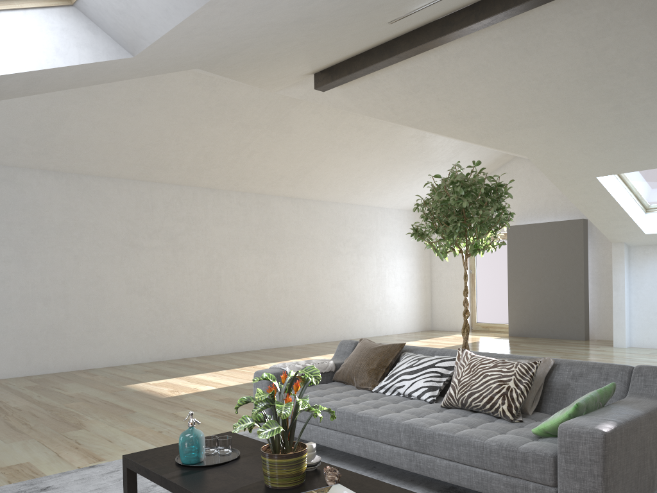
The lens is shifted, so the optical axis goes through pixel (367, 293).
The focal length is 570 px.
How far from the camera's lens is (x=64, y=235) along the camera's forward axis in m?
7.91

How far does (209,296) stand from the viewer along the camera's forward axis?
9446 mm

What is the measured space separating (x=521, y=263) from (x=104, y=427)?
865 cm

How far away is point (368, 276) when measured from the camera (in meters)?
12.0

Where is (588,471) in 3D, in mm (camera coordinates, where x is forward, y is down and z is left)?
(2298, 717, -888)

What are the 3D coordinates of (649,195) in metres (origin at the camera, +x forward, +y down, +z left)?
(8.42, -1.45, -4.16)

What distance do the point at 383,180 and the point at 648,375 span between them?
8636mm

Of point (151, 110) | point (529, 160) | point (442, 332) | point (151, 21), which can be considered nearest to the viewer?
point (151, 21)

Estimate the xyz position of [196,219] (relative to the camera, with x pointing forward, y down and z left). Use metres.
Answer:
(9.28, -1.20, 2.80)

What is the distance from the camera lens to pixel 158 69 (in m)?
3.83

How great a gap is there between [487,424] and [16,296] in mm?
6989

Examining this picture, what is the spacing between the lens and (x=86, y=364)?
811 centimetres

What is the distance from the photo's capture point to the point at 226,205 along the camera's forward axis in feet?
31.7

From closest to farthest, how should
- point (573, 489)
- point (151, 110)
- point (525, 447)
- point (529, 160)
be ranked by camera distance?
point (573, 489)
point (525, 447)
point (151, 110)
point (529, 160)

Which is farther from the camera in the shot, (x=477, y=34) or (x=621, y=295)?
(x=621, y=295)

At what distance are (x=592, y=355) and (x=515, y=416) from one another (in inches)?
237

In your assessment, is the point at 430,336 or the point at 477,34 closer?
the point at 477,34

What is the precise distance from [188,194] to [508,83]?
5.39 metres

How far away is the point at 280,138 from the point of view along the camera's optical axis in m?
8.62

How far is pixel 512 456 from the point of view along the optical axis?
2.55m

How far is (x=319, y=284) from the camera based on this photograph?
11083 mm

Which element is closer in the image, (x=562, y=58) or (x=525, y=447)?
(x=525, y=447)

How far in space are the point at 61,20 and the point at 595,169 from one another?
633 centimetres
